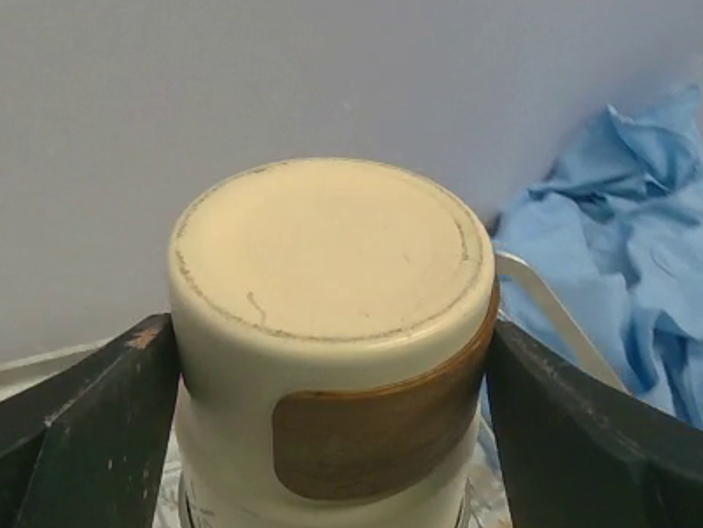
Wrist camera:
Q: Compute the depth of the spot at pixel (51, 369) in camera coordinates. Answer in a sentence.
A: In this image, the depth of the spot at pixel (51, 369) is roughly 37.3 cm.
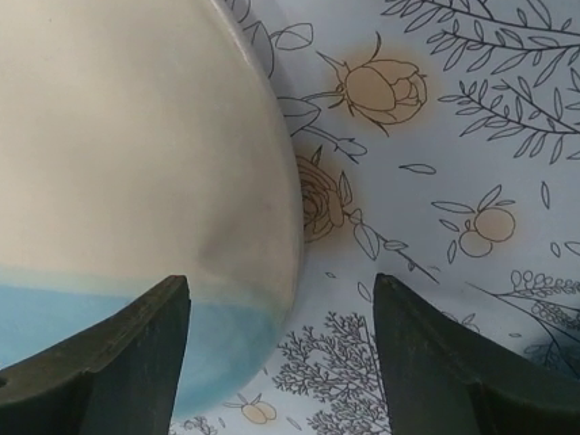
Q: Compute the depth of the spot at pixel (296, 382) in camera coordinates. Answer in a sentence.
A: In this image, the depth of the spot at pixel (296, 382) is roughly 18.8 cm.
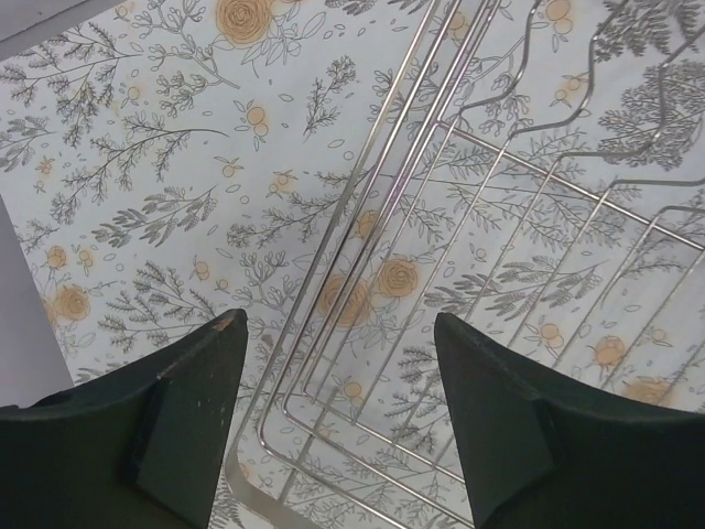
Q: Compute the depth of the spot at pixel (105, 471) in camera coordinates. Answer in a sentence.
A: In this image, the depth of the spot at pixel (105, 471) is roughly 6.3 cm.
